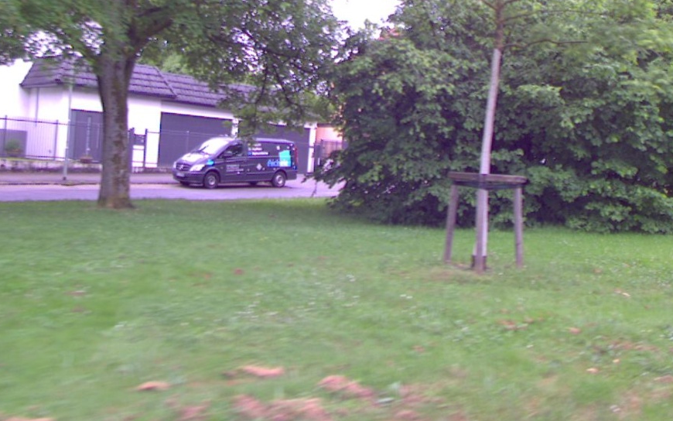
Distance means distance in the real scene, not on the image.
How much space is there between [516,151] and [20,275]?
9835 mm

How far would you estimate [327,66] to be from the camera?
1917 cm

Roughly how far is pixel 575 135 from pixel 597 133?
982 mm

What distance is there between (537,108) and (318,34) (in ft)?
15.4

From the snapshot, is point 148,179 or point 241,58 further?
point 148,179

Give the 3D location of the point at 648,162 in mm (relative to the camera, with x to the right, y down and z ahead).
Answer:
(5947, -898, 14641)

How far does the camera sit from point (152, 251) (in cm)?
852

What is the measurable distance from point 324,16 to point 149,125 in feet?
73.6

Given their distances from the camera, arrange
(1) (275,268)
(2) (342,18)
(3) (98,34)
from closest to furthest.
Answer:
(1) (275,268) → (3) (98,34) → (2) (342,18)

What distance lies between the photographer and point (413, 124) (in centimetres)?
1697

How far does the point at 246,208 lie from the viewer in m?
17.9

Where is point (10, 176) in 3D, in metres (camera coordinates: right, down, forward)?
(-11.07, -1.12, 26.03)

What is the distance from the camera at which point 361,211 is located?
17.8 metres

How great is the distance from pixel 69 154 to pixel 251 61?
14507 mm

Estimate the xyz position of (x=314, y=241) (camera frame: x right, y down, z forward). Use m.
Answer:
(-0.29, 0.39, 10.21)

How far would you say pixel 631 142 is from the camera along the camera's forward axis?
1531cm

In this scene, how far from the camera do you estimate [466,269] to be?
25.9 ft

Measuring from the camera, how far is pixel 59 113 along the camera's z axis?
3156 cm

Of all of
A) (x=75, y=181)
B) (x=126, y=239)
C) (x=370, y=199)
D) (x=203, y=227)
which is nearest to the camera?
(x=126, y=239)

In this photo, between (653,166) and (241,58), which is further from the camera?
(241,58)

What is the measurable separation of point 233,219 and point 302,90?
6.68 metres

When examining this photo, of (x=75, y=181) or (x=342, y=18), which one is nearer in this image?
(x=342, y=18)

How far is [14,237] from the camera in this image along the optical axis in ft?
30.2
